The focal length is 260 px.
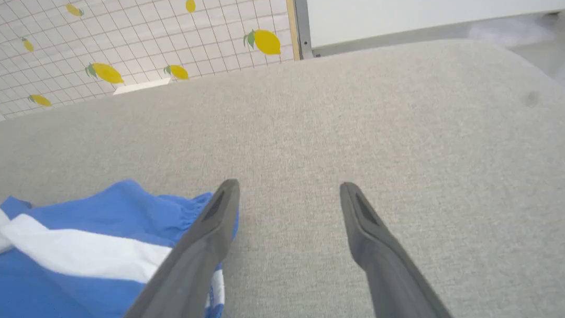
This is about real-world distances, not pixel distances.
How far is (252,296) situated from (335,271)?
0.196 feet

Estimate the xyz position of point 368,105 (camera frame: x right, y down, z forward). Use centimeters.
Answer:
(9.9, -6.1, 29.6)

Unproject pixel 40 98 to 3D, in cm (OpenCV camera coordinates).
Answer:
(-95.3, -23.8, 97.7)

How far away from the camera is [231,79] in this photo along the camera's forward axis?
15.88 inches

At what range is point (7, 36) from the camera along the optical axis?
2.624ft

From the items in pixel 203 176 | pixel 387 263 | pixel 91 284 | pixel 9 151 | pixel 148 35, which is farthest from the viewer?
pixel 148 35

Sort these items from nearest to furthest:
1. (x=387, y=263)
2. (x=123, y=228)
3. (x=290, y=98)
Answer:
(x=387, y=263) → (x=123, y=228) → (x=290, y=98)

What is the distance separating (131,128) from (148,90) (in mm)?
114

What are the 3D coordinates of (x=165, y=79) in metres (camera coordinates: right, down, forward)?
(-0.426, -0.290, 0.934)

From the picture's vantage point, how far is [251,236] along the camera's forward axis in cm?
20.7

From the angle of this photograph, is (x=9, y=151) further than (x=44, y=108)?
No

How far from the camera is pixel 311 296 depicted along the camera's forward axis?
17.0 cm

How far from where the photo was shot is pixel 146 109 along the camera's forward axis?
0.375 m

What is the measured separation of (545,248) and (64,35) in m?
1.190

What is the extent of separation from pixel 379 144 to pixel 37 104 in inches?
52.01

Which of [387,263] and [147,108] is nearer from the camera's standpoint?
[387,263]

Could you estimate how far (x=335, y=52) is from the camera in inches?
41.74

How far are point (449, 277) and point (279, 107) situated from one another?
23.8 cm

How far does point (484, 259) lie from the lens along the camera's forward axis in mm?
168

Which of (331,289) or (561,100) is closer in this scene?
(331,289)

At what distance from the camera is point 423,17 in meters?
0.964

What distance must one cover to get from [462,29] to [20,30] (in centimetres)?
157.8

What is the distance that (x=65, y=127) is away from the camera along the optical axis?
384mm
